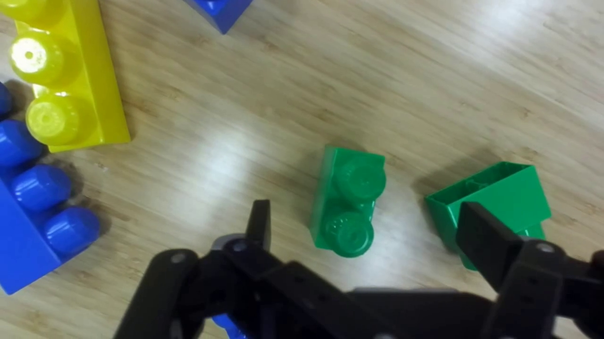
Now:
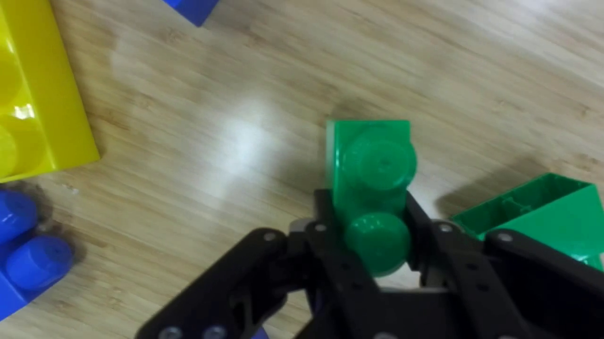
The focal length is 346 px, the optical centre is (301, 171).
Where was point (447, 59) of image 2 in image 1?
[421, 68]
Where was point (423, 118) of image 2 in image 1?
[403, 115]
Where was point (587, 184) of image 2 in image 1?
[528, 166]
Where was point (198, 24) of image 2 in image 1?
[223, 32]
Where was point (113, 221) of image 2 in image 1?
[137, 197]
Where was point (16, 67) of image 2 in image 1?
[79, 55]
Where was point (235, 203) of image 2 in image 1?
[246, 182]
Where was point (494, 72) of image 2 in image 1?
[457, 80]
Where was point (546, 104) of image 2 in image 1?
[497, 107]
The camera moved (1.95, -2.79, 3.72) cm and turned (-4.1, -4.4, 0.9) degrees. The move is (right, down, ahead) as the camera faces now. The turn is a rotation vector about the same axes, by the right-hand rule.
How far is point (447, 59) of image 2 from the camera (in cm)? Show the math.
Same point in image 1: (421, 68)
Lens distortion: small
With the camera's turn undone = (421, 68) rotated by (4.1, 4.4, -0.9) degrees = (453, 35)
Shift in y = 35 - 59 = -24 px
Pixels from centre = 35 - 171 = -136 px
Depth = (focal length × move down - pixels from centre × move ahead) / shift = (346 × (-2.79) - (-136) × 3.72) / (-24) = (-965.34 - (-505.92)) / (-24) = -459.42 / (-24) = 19.1 cm
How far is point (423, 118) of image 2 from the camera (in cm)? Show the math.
Same point in image 1: (403, 115)
Lens distortion: small
With the camera's turn undone = (403, 115) rotated by (4.1, 4.4, -0.9) degrees = (433, 86)
Shift in y = 86 - 118 = -32 px
Pixels from centre = 86 - 171 = -85 px
Depth = (focal length × move down - pixels from centre × move ahead) / shift = (346 × (-2.79) - (-85) × 3.72) / (-32) = (-965.34 - (-316.2)) / (-32) = -649.14 / (-32) = 20.3 cm
